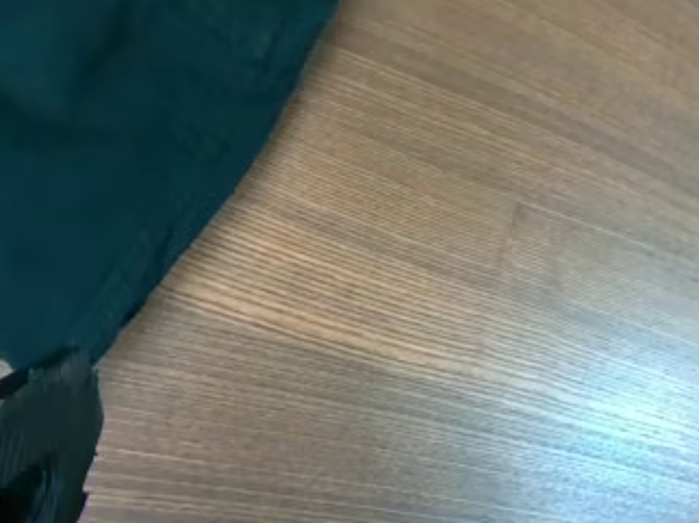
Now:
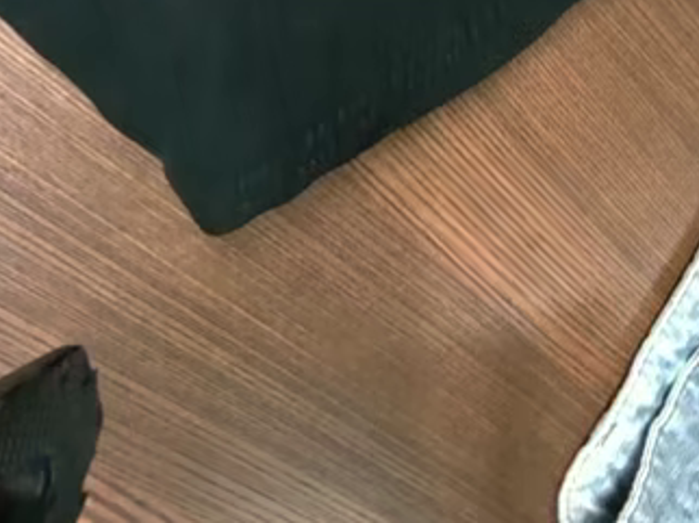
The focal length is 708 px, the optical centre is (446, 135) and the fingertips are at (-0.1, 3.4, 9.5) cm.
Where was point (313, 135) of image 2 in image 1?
[107, 285]
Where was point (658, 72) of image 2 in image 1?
[390, 124]
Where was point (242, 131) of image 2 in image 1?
[49, 306]
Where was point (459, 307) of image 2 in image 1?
[311, 368]
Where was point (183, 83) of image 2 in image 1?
out of view
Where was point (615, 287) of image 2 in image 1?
[436, 298]
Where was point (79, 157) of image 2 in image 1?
out of view
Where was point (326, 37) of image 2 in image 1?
[85, 212]
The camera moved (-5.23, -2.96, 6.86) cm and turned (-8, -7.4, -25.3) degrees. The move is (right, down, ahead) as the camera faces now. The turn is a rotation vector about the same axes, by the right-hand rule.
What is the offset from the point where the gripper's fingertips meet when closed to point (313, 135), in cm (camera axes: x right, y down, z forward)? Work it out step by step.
In image 1: (107, 285)
Lens distortion: small
With the camera's turn undone = (107, 285) rotated by (8, 7.4, 25.3) degrees = (204, 52)
Shift in x = 204 - 313 = -109 px
Pixels from centre = 204 - 446 = -242 px
Depth = (focal length × move right - pixels from centre × move ahead) / shift = (708 × (-5.23) - (-242) × 6.86) / (-109) = (-3702.84 - (-1660.12)) / (-109) = -2042.72 / (-109) = 18.7 cm
Right of the camera = (x - centre x) × depth / focal length = (313 - 446) × 18.7 / 708 = -3.5 cm
Down from the camera = (y - centre y) × depth / focal length = (135 - 135) × 18.7 / 708 = 0.0 cm
From the fingertips = (right, down, depth) - fingertips = (-3.5, 0.0, 18.7) - (-0.1, 3.4, 9.5) = (-3.4, -3.4, 9.2) cm
If I closed now, would that point be between the fingertips? no
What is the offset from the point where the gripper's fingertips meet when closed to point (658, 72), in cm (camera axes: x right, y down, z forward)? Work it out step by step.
In image 1: (390, 124)
Lens distortion: small
With the camera's turn undone = (390, 124) rotated by (8, 7.4, 25.3) degrees = (511, 24)
Shift in x = 511 - 658 = -147 px
Pixels from centre = 511 - 446 = 65 px
Depth = (focal length × move right - pixels from centre × move ahead) / shift = (708 × (-5.23) - 65 × 6.86) / (-147) = (-3702.84 - 445.9) / (-147) = -4148.74 / (-147) = 28.2 cm
Right of the camera = (x - centre x) × depth / focal length = (658 - 446) × 28.2 / 708 = 8.4 cm
Down from the camera = (y - centre y) × depth / focal length = (72 - 135) × 28.2 / 708 = -2.5 cm
From the fingertips = (right, down, depth) - fingertips = (8.4, -2.5, 28.2) - (-0.1, 3.4, 9.5) = (8.5, -5.9, 18.7) cm
If I closed now, would that point be between the fingertips? no
